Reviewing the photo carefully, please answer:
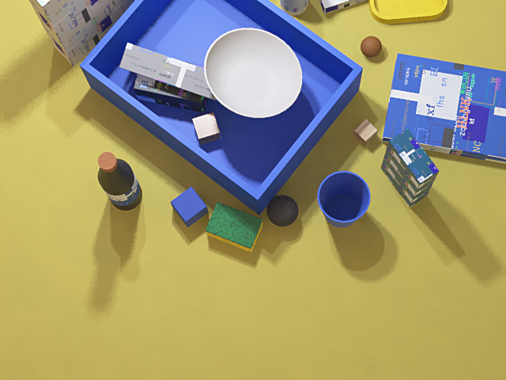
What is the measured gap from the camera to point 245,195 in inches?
79.54

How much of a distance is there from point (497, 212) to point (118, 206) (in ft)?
2.231

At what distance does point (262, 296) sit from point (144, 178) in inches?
12.06

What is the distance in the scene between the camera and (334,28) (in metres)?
2.180

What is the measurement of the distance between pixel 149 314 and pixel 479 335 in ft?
1.909

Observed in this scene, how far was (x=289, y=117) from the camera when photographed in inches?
84.12

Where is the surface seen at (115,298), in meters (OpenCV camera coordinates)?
(-0.245, 0.194, 2.067)

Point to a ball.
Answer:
(282, 210)

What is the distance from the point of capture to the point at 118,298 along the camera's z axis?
2067mm

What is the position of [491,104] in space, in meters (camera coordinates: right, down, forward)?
(0.432, -0.156, 2.102)

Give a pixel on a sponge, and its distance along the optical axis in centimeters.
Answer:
(234, 226), 205.3 centimeters

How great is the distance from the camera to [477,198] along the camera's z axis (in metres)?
2.092

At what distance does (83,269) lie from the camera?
6.830ft

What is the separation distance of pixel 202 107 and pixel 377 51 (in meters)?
0.338

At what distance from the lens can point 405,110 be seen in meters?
2.104

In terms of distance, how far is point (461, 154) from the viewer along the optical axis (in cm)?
210.6
